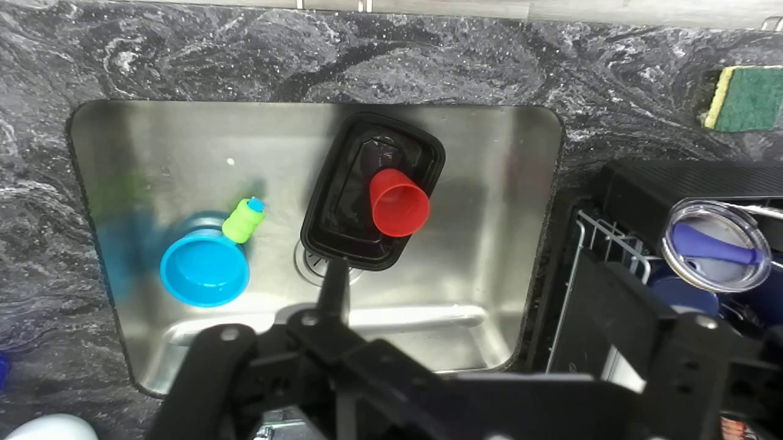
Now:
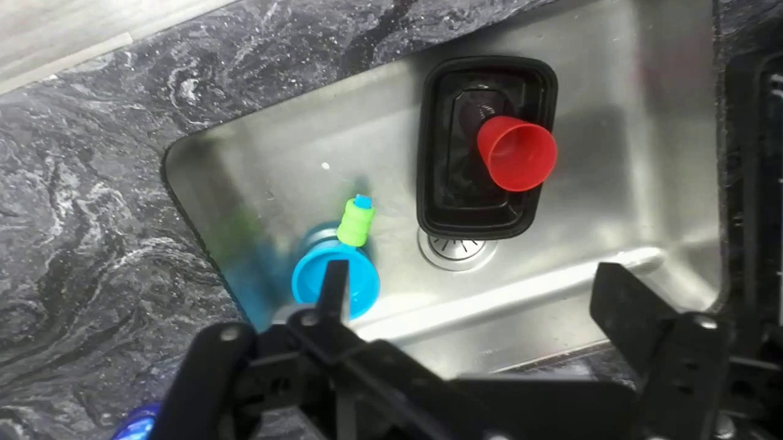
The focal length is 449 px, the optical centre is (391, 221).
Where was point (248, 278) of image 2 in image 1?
[118, 243]
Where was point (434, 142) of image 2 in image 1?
[335, 172]
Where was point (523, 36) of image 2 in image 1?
[430, 114]
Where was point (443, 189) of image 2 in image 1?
[331, 213]
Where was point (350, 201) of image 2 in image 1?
[244, 201]
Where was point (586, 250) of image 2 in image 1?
[430, 296]
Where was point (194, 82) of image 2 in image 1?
[134, 56]
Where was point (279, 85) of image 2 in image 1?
[215, 87]
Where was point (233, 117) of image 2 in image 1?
[161, 98]
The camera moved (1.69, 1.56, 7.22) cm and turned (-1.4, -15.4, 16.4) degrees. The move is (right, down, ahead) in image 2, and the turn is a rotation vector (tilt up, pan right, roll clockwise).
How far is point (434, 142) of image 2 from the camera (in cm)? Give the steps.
In image 1: (335, 172)
Lens distortion: small
Without the rotation = (335, 172) rotated by (1.4, 15.4, -16.4) degrees = (442, 162)
Shift in y = 162 - 142 = 20 px
Pixels from centre = 162 - 221 = -59 px
Depth = (focal length * move down - pixels from centre * move ahead) / shift = (449 * 1.56 - (-59) * 7.22) / 20 = (700.44 - (-425.98)) / 20 = 1126.42 / 20 = 56.3 cm
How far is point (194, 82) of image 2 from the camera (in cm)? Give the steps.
In image 1: (134, 56)
Lens distortion: small
Without the rotation = (134, 56) rotated by (1.4, 15.4, -16.4) degrees = (241, 118)
Shift in x = 241 - 194 = 47 px
Pixels from centre = 241 - 391 = -150 px
Depth = (focal length * move right - pixels from centre * move ahead) / shift = (449 * 1.69 - (-150) * 7.22) / 47 = (758.81 - (-1083)) / 47 = 1841.81 / 47 = 39.2 cm
